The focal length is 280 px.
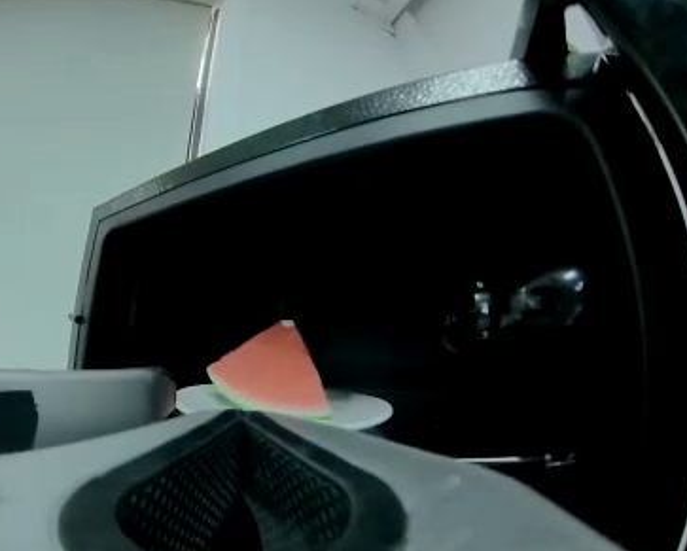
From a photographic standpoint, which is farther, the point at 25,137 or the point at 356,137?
the point at 25,137

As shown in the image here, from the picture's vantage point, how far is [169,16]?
32.50 inches

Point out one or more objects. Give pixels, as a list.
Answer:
- wire shelf (517, 461)

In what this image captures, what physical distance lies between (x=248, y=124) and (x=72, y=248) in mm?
623

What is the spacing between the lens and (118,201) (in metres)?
0.18

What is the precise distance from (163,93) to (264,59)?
1.252 feet

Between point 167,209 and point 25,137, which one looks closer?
point 167,209

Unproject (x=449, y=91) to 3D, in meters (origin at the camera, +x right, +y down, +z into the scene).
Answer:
(0.053, -0.082, 0.122)

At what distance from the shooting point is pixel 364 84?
1.10 m

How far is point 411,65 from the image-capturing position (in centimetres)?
136.0

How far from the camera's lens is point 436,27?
4.147ft

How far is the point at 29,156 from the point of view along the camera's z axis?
468 millimetres

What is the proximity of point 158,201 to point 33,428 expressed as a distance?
0.16 metres

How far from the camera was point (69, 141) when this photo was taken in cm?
55.1

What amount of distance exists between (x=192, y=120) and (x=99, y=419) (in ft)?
3.42

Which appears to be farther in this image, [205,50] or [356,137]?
[205,50]

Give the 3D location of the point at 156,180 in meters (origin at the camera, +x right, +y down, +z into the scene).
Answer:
(-0.133, -0.071, 0.171)

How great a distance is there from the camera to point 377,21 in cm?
140.0
